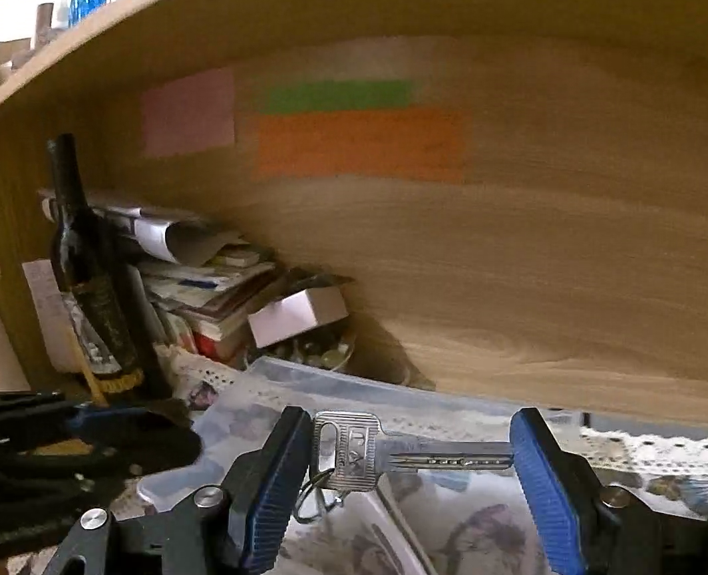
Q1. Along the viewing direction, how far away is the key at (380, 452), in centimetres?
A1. Roughly 11.5 cm.

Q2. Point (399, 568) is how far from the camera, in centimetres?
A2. Roughly 21.6 cm.

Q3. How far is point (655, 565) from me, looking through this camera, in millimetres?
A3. Roughly 42 mm.

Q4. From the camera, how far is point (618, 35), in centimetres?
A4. Roughly 19.7 cm.

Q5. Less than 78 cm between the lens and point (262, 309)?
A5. Yes.

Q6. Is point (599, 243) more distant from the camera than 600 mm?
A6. No.

